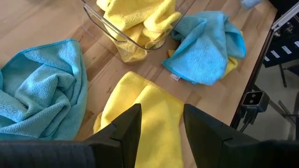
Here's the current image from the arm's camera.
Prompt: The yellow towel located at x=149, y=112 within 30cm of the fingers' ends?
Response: Yes.

